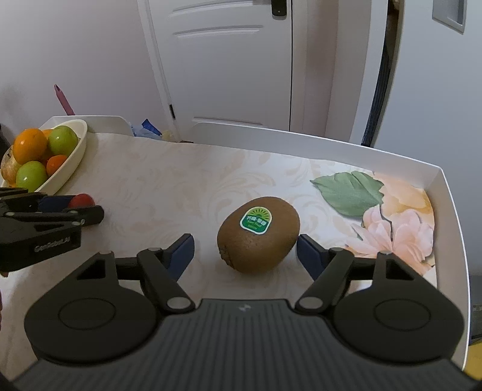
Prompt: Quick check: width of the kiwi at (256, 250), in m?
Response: around 0.061 m

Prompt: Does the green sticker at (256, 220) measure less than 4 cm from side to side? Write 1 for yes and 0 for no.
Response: 1

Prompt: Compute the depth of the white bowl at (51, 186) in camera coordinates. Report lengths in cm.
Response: around 20.3 cm

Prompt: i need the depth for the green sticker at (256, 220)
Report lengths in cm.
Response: around 14.2 cm

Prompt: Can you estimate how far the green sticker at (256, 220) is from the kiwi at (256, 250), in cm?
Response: around 1.9 cm

